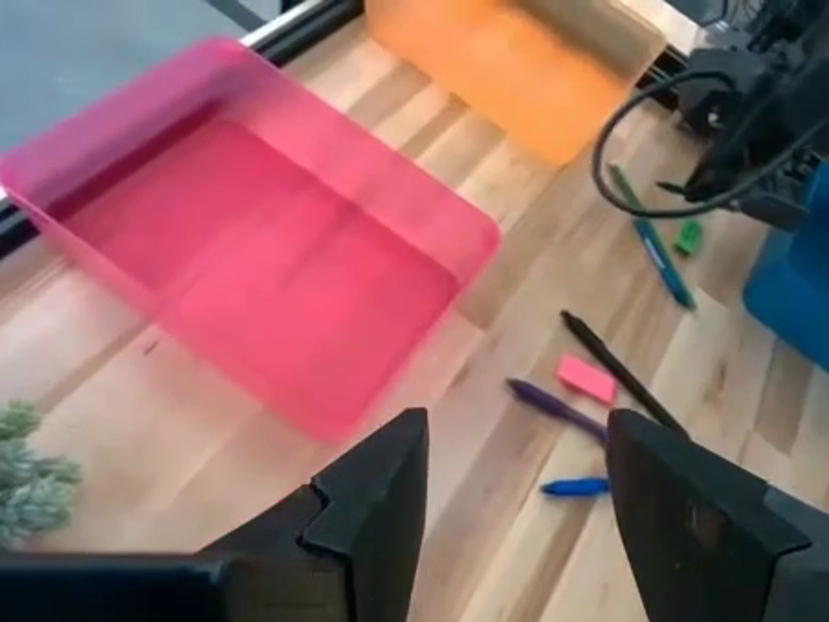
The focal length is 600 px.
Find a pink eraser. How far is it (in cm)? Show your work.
Position in the image: (582, 377)
Opposite edges: (559, 365), (615, 393)
Size in the image = sqrt((615 - 559)**2 + (393 - 365)**2) = 63 px
Actual size ~ 4.9 cm
Distance from the camera = focal length * actual size / size in the image = 600 * 4.9 / 63 = 46.7 cm
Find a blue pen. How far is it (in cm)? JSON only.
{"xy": [589, 487], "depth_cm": 42.0}
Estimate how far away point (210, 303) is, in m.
0.400
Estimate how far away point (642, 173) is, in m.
0.596
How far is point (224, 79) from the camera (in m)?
0.450
